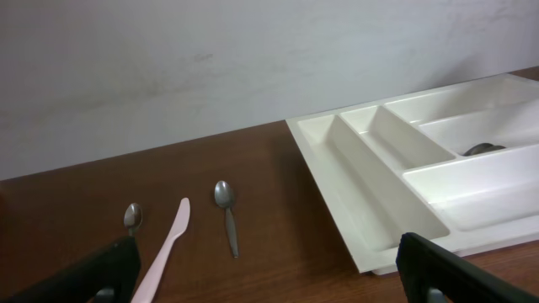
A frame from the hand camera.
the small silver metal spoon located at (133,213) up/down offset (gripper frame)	7.3 inches down.
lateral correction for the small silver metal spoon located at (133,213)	7.9 inches to the left.
